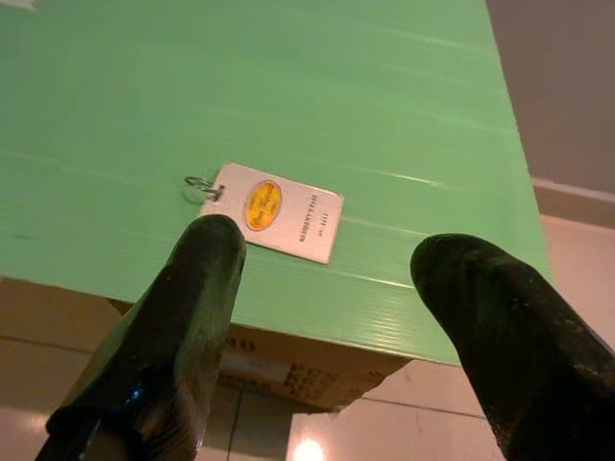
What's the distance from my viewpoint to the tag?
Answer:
That's 0.216 m.
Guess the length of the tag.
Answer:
My estimate is 0.070 m.
